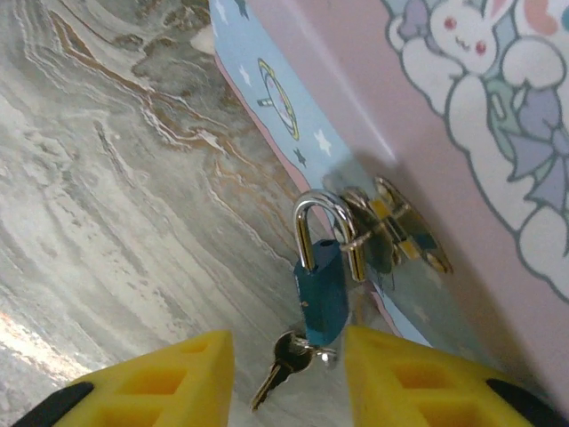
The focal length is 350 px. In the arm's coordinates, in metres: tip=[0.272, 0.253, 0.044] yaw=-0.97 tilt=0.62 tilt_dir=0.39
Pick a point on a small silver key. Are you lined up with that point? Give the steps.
Small silver key: at (293, 358)
Where the gripper would land if it went straight down: (278, 326)
Gap right in the image ≈ 0.006 m
Gap up in the image ≈ -0.011 m
Image right, in the arm's axes = (cos(yaw), sin(yaw)) = (cos(-0.97), sin(-0.97)) = (0.565, -0.825)
Image up, in the arm's axes = (-sin(yaw), cos(yaw)) = (0.825, 0.565)
Move = gap right × image right + gap up × image up = 0.006 × (0.565, -0.825) + (-0.011) × (0.825, 0.565) = (-0.006, -0.011) m
Target = tip + move = (0.272, 0.253) + (-0.006, -0.011) = (0.266, 0.242) m
Distance to move = √((-0.006)² + (-0.011)²) = 0.013 m
Lined up (within 0.02 m)? 0.013 < 0.02, so yes
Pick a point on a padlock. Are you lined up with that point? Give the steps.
Padlock: at (318, 269)
Where the gripper would land if it went straight down: (278, 326)
Gap right in the image ≈ 0.008 m
Gap up in the image ≈ 0.020 m
Image right, in the arm's axes = (cos(yaw), sin(yaw)) = (cos(-0.97), sin(-0.97)) = (0.565, -0.825)
Image up, in the arm's axes = (-sin(yaw), cos(yaw)) = (0.825, 0.565)
Move = gap right × image right + gap up × image up = 0.008 × (0.565, -0.825) + 0.020 × (0.825, 0.565) = (0.021, 0.005) m
Target = tip + move = (0.272, 0.253) + (0.021, 0.005) = (0.293, 0.258) m
Distance to move = √(0.021² + 0.005²) = 0.022 m
Lined up (within 0.02 m)? 0.022 ≥ 0.02, so no
